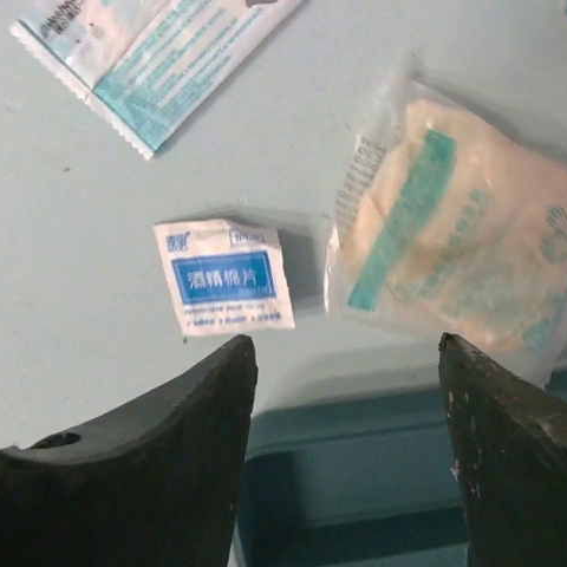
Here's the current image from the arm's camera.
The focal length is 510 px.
Which gripper side, left or right, should face the packet near column 139, row 53 for a sideways push, as the camera sees it?
=> left
If a spotlight crossed the photo starting at the left edge, would it light the packet near column 139, row 53 before or after lighting the centre?
=> before
